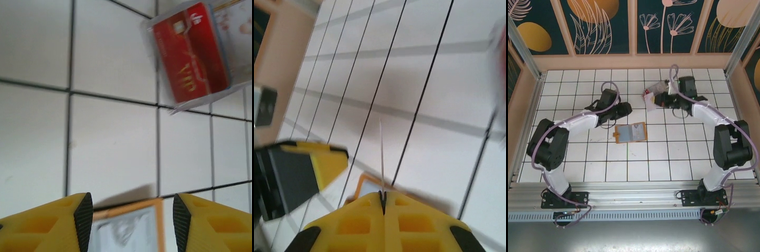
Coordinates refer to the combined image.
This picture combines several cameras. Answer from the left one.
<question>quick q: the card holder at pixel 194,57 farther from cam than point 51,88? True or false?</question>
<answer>True.</answer>
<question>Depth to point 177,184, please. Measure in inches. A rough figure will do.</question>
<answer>9 in.</answer>
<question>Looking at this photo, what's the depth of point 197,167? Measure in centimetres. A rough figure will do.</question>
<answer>26 cm.</answer>
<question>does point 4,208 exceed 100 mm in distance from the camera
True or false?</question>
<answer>True.</answer>
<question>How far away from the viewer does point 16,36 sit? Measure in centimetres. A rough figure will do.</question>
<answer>16 cm.</answer>
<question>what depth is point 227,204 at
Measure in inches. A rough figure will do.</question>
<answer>11 in.</answer>
